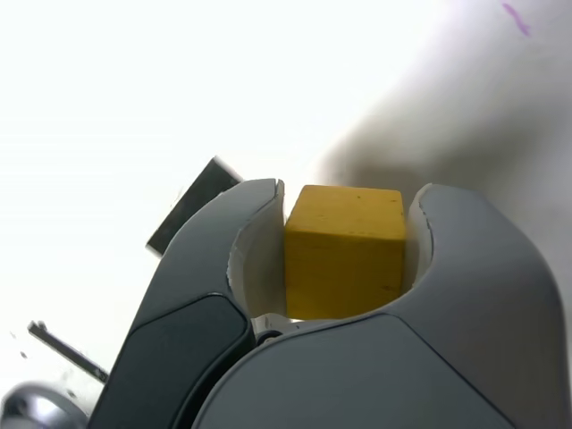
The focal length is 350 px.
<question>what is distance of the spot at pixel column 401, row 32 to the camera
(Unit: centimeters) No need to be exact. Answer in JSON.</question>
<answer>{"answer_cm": 18}</answer>
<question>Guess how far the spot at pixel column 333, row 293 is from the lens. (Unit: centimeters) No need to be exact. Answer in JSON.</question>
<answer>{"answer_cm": 12}</answer>
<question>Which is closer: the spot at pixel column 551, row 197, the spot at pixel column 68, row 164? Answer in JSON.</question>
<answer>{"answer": "spot at pixel column 551, row 197"}</answer>
